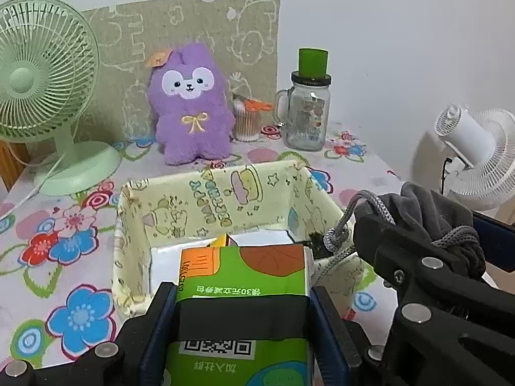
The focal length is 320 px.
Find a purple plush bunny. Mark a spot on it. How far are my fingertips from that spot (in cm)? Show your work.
Where the fingertips would meet: at (239, 291), depth ≈ 13.1 cm
Purple plush bunny: at (186, 90), depth ≈ 50.2 cm
Forward = object depth − fingertip depth = 50.2 − 13.1 = 37.1 cm
Right of the fingertips ≈ -9.0 cm
Down from the fingertips ≈ -23.5 cm
Distance = √(forward² + right² + down²) = √(37.1² + (-9.0)² + (-23.5)²) = 44.8 cm
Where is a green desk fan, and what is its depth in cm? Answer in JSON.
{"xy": [30, 62], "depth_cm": 30.3}
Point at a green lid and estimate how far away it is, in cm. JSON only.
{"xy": [312, 60], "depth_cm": 48.4}
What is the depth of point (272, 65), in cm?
60.2
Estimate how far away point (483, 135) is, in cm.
58.8
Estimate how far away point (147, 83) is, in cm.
57.3
